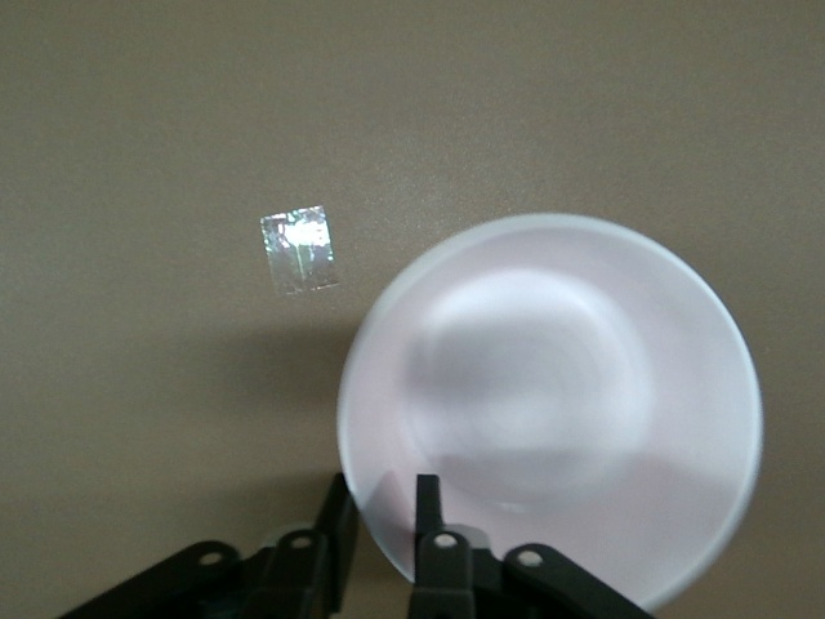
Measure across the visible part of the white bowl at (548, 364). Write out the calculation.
Actual size ≈ 12.5 cm
Edge pixels: (343, 378), (761, 430)
Size in the image = √((761 − 343)² + (430 − 378)²) = 421 px
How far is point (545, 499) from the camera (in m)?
0.172
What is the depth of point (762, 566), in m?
0.186
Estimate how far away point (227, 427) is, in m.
0.186
